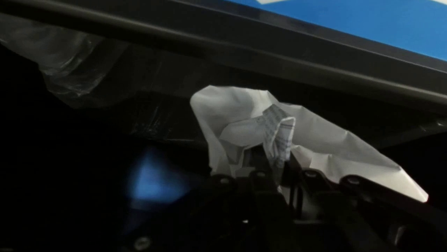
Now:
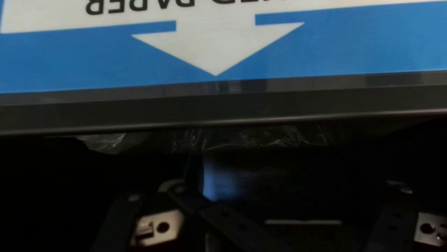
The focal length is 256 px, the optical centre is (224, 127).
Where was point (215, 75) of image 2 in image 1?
[262, 3]
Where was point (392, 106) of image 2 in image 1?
[422, 85]
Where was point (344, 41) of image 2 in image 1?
[389, 14]
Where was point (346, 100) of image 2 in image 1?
[383, 68]
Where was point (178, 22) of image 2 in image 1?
out of view
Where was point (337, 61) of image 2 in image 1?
[380, 29]
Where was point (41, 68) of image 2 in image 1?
out of view
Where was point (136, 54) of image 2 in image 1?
out of view
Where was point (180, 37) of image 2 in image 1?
out of view
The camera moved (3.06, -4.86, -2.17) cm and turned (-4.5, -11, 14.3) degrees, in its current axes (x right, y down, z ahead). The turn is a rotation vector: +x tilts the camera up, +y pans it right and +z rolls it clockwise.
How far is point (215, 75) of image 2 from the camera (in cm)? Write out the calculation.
Match in image 1: (262, 3)
Lens distortion: small
Without the rotation = (262, 3) rotated by (4.5, 11, -14.3) degrees = (279, -40)
Disparity in y = -40 - 75 = -115 px
Pixels from centre = -40 - 127 = -167 px
Depth = (focal length · move down - pixels from centre · move ahead) / disparity = (256 · (-4.86) - (-167) · (-2.17)) / (-115) = (-1244.16 - 362.39) / (-115) = -1606.55 / (-115) = 14.0 cm
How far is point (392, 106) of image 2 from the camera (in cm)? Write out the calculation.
Match in image 1: (422, 85)
Lens distortion: small
Without the rotation = (422, 85) rotated by (4.5, 11, -14.3) degrees = (498, -12)
Disparity in y = -12 - 106 = -118 px
Pixels from centre = -12 - 127 = -139 px
Depth = (focal length · move down - pixels from centre · move ahead) / disparity = (256 · (-4.86) - (-139) · (-2.17)) / (-118) = (-1244.16 - 301.63) / (-118) = -1545.79 / (-118) = 13.1 cm
